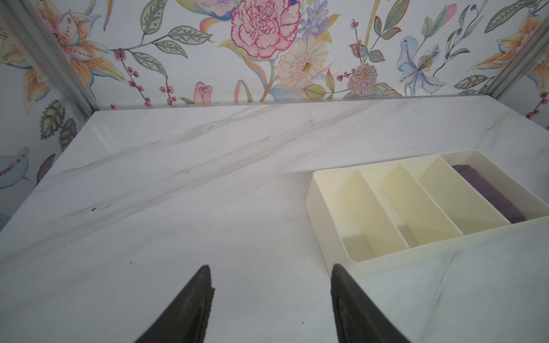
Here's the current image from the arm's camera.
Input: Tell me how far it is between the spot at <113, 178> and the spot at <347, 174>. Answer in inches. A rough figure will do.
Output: 15
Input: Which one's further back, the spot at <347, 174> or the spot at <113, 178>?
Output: spot at <113, 178>
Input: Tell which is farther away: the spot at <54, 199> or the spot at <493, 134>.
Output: spot at <493, 134>
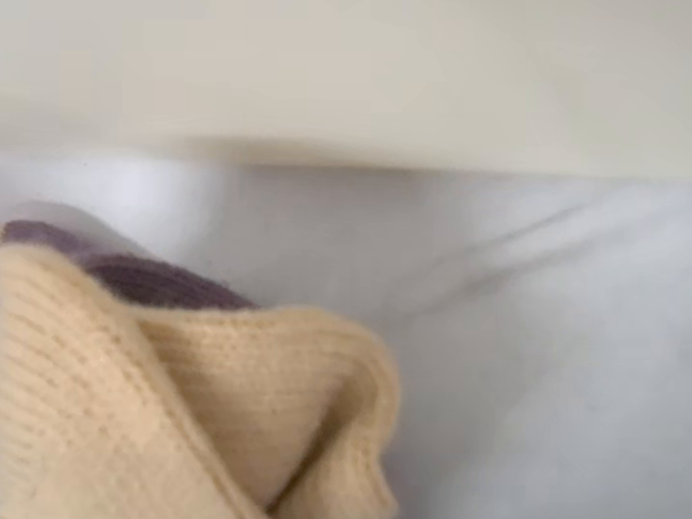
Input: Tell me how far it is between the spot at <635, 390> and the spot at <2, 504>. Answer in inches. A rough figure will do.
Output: 3
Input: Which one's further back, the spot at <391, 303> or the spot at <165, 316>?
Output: spot at <391, 303>
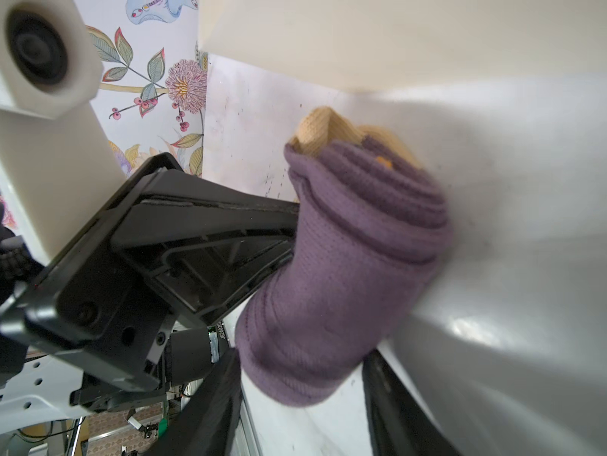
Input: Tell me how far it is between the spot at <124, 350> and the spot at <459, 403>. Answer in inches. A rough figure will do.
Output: 5
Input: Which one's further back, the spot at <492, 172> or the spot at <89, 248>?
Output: spot at <89, 248>
